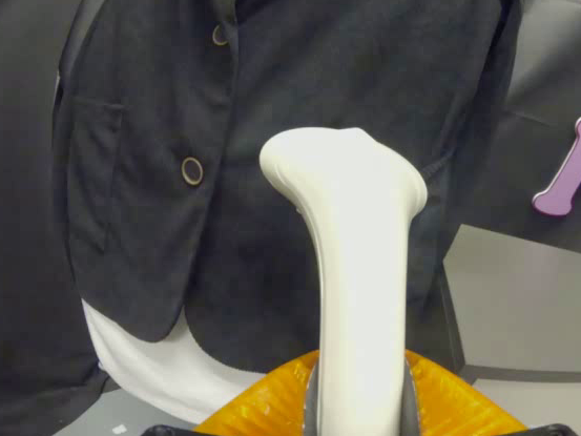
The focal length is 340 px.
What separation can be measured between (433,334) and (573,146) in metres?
0.686

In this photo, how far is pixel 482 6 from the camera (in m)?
0.182

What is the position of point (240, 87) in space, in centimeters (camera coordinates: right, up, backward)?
(-4.1, 10.8, -23.1)

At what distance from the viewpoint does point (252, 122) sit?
23.3 centimetres

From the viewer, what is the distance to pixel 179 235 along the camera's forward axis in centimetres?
26.2

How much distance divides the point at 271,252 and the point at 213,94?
0.469 ft

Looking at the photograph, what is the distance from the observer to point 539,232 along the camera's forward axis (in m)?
0.663

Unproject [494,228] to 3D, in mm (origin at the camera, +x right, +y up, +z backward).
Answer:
(466, -28, -681)

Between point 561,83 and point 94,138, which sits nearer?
point 94,138

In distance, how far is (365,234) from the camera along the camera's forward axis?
12.9cm

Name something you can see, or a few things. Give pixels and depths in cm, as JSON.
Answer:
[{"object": "grey cabinet", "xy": [577, 319], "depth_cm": 20.1}, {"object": "black jacket", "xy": [314, 109], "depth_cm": 22.5}, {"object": "white shirt", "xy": [157, 367], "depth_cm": 32.7}, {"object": "garment steamer", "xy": [356, 277], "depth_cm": 12.3}]

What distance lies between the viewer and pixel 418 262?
257 mm

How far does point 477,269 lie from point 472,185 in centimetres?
9.5

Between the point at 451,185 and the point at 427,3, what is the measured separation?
176 millimetres

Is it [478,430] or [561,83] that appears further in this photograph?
[561,83]

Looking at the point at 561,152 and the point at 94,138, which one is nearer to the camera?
the point at 94,138

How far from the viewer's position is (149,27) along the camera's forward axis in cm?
23.8

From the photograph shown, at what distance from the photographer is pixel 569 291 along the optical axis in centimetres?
24.9
